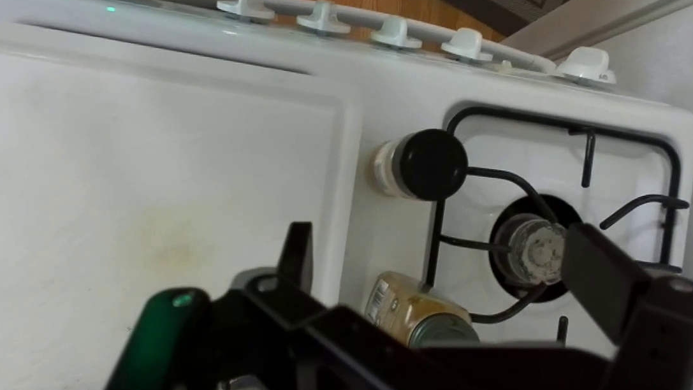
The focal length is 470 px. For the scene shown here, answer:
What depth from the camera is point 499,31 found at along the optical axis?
4.445ft

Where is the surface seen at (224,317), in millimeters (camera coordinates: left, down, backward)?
(29, 29, -111)

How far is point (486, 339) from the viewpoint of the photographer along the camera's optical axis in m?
0.432

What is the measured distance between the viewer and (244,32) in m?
0.361

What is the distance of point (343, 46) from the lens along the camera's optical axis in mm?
376

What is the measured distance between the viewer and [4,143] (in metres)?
0.302

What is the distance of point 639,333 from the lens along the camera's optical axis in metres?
0.091

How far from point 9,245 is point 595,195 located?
48.6cm

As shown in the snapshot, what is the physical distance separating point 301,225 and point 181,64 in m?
0.213

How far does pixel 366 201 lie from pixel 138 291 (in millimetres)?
182

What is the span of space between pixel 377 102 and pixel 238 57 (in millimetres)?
114

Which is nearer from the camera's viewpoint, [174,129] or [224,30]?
[174,129]

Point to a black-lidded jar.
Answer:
(433,164)

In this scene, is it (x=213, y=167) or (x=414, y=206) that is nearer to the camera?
(x=213, y=167)

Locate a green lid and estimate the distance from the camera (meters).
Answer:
(445, 331), 0.290 meters

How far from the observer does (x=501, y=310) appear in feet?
1.437

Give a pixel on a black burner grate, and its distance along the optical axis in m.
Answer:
(675, 171), 0.481 m

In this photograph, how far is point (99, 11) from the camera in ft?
1.120

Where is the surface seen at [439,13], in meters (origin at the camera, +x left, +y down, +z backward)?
(-0.271, -0.531, -1.358)

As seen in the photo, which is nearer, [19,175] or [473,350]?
[473,350]
